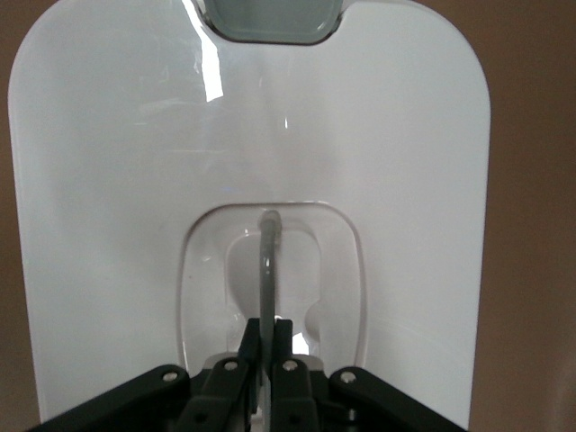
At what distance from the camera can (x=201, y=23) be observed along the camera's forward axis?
0.498ft

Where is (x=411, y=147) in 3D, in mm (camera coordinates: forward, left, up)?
(172, -60, 36)

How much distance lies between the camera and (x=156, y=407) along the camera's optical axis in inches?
4.04

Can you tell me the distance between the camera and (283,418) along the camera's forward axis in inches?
3.39

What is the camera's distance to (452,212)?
0.589 ft

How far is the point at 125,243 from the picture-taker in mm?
165

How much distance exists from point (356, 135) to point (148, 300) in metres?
0.13

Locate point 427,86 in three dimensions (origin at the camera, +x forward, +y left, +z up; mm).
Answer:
(167, -66, 64)

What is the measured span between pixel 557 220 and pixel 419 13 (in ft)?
1.25

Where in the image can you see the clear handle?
(267, 262)

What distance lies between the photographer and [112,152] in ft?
0.52

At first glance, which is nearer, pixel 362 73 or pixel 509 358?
pixel 362 73

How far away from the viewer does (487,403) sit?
1.537 feet

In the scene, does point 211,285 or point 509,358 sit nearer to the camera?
point 211,285

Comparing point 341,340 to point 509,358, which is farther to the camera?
point 509,358

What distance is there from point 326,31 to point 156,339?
0.17 meters

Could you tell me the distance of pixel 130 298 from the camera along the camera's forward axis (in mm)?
168

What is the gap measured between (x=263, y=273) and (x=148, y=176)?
6.9 cm
